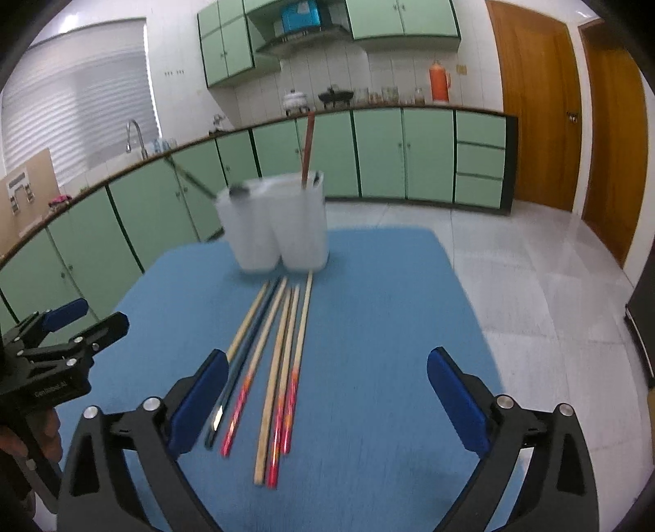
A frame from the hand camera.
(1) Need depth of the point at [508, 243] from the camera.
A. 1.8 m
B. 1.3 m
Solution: B
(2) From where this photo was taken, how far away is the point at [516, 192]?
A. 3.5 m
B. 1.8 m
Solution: B
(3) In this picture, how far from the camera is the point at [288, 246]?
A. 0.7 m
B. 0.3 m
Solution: B
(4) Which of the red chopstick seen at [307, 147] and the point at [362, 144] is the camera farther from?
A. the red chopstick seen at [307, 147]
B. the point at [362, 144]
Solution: B
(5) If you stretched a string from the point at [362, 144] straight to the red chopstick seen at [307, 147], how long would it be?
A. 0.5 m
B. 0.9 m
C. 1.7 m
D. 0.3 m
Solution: C
